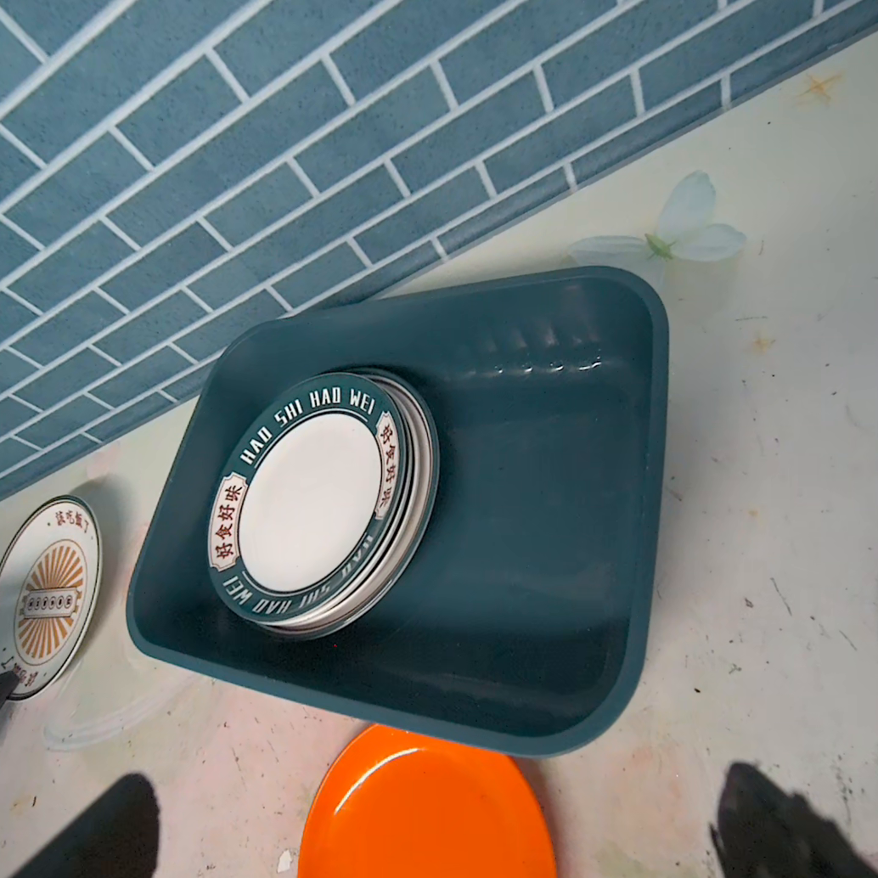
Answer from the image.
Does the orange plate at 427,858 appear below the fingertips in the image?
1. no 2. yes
2
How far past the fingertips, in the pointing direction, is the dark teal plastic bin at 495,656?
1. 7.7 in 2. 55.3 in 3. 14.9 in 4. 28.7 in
1
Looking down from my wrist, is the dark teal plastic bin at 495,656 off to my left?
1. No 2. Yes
1
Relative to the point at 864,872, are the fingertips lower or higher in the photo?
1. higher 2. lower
1
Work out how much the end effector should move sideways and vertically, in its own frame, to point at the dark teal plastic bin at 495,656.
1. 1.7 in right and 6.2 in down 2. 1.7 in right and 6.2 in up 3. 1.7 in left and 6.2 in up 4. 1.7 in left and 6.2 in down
1
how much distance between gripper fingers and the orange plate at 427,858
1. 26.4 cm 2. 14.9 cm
1
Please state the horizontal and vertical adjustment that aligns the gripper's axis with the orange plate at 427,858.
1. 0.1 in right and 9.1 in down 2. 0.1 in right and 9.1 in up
1
